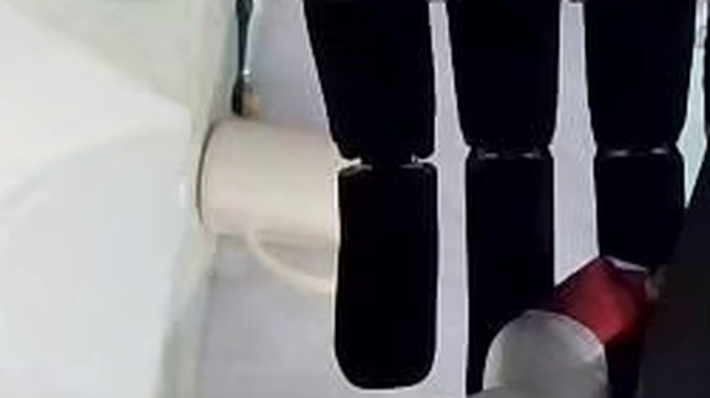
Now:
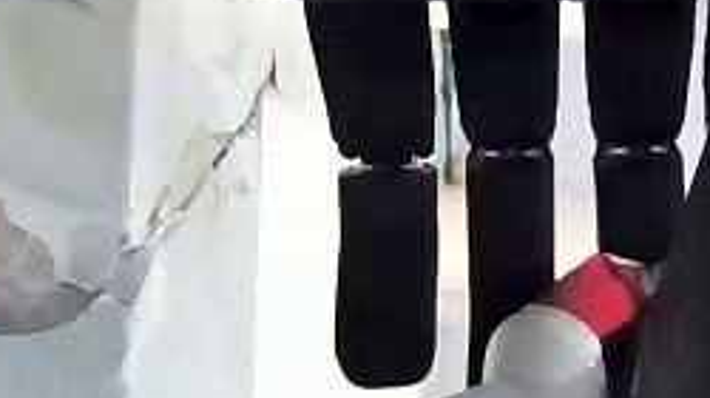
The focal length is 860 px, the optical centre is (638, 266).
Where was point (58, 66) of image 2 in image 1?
out of view
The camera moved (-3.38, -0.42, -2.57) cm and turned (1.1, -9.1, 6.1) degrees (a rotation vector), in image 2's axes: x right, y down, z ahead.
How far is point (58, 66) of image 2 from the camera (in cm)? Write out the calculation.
In image 1: out of view, so can't triangulate
Depth by eye ≈ 19.2 cm
